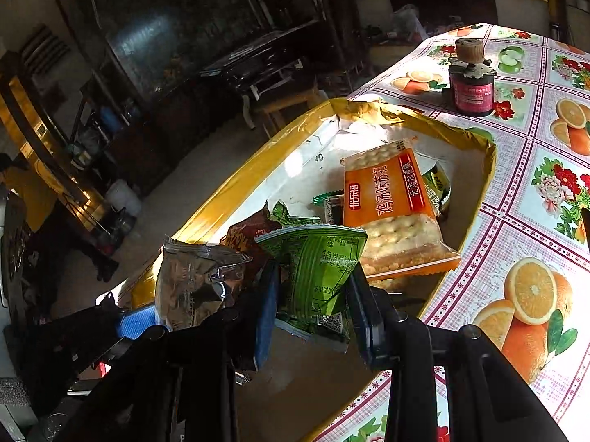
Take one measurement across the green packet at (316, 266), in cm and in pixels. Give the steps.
True size ≈ 4.2 cm
Edges: (308, 225), (327, 315)
Size in the image = sqrt((327 - 308)^2 + (315 - 225)^2) = 92 px
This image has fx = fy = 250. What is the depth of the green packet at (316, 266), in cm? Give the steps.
Distance from the camera = focal length * true size / size in the image = 250 * 4.2 / 92 = 11.4 cm
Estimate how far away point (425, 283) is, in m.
0.136
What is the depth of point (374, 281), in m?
0.139
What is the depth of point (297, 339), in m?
0.157
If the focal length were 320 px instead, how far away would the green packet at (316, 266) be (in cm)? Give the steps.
Distance from the camera = focal length * true size / size in the image = 320 * 4.2 / 92 = 14.6 cm
